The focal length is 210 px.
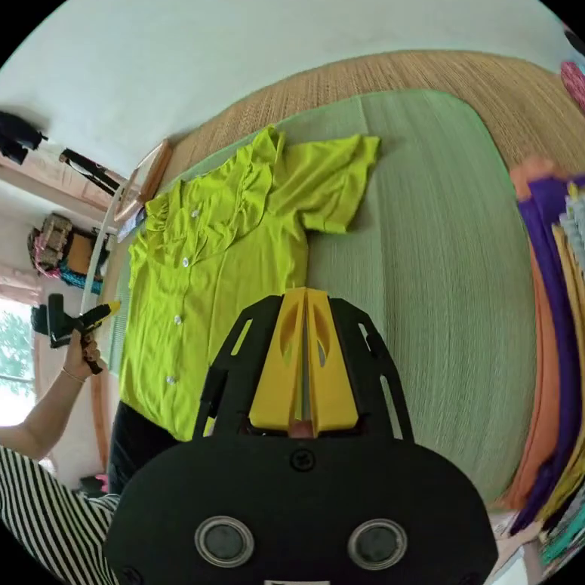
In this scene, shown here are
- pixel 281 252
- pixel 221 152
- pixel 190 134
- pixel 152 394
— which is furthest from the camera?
pixel 190 134

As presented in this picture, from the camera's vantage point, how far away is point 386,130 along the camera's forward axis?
1.010ft

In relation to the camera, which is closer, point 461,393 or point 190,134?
point 461,393

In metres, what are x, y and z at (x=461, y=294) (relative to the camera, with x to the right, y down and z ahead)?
(0.213, 0.001, 0.214)

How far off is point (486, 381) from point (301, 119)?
24.91 inches

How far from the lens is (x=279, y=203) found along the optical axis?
1.258 feet

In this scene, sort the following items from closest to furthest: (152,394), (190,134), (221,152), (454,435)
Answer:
(454,435), (152,394), (221,152), (190,134)

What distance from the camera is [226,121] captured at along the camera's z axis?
24.40 inches

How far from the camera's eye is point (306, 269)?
13.01 inches

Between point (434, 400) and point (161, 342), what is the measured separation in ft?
1.945

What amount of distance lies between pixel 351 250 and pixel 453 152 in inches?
10.08

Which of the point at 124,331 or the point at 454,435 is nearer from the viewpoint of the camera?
the point at 454,435

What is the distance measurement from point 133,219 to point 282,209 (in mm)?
858

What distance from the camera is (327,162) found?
356 millimetres

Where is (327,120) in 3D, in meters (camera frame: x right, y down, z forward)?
(0.073, -0.392, 0.385)

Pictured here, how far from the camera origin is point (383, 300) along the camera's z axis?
263 millimetres

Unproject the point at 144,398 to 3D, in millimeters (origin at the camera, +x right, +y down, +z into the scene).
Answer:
(-426, 297, 471)

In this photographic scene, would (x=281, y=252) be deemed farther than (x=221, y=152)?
No

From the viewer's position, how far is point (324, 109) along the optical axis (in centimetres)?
39.9

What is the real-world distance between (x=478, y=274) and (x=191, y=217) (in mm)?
648

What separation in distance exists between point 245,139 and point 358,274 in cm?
53.1

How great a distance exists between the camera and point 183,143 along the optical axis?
77.5 cm

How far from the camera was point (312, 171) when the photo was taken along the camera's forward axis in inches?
14.62
